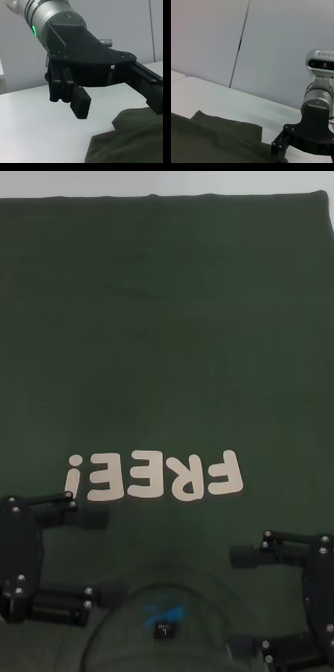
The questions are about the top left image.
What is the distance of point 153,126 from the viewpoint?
50.0cm

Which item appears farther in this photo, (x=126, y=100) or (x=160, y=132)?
(x=126, y=100)

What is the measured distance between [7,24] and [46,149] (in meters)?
0.400

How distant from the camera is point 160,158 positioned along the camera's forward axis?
0.431m

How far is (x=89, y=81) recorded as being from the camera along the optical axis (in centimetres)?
30.5

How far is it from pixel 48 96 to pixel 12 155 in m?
0.237

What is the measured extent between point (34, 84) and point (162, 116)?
0.404m

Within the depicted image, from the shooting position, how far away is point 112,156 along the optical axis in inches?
17.62

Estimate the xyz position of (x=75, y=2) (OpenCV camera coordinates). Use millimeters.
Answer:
(-16, -199, 800)

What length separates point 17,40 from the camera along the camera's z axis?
2.655 ft

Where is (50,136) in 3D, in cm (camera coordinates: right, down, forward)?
(-5.3, 9.3, 54.6)

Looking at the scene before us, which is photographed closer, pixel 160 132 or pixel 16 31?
pixel 160 132

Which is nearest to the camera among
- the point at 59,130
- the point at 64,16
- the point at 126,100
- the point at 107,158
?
the point at 64,16

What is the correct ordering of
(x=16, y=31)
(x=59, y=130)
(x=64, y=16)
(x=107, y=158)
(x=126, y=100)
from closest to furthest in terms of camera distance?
(x=64, y=16)
(x=107, y=158)
(x=59, y=130)
(x=126, y=100)
(x=16, y=31)

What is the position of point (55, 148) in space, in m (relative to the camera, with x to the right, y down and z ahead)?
(-0.040, 0.105, 0.505)

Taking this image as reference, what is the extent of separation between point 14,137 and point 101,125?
0.496 ft

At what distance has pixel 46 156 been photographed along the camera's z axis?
48.8 centimetres

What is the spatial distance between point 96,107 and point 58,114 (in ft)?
0.250

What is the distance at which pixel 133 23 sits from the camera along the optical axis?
2.767 feet

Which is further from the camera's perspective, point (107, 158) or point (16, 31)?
point (16, 31)

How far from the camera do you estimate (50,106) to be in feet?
2.203

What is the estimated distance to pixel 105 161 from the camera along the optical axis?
44.0 cm

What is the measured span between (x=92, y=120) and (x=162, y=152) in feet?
0.541
